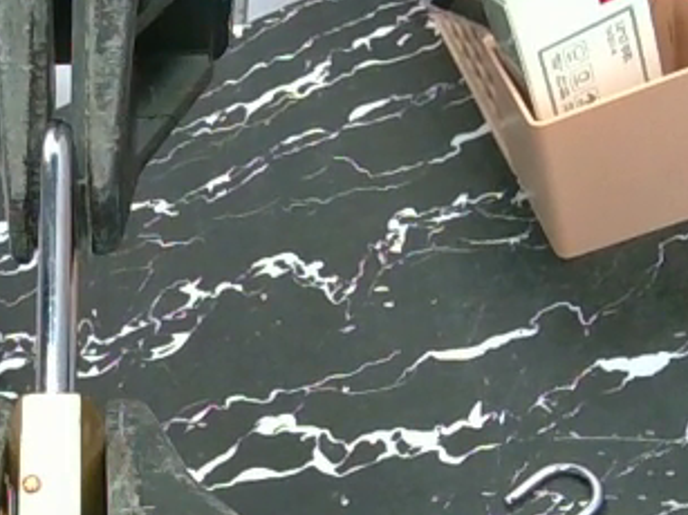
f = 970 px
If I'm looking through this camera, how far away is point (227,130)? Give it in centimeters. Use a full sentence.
The distance between the lens and point (227,130) is 65.0 centimeters.
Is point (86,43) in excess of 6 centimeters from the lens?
yep
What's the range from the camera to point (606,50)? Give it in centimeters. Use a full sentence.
From the lens, point (606,50) is about 45.0 centimeters away.
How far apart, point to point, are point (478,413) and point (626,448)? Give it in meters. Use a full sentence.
The actual distance between point (478,413) and point (626,448) is close to 0.061 meters.
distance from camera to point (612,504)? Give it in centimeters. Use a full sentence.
The distance from the camera to point (612,504) is 41.4 centimeters.
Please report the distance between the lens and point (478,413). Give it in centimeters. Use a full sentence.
From where the picture was taken, point (478,413) is about 45.7 centimeters away.
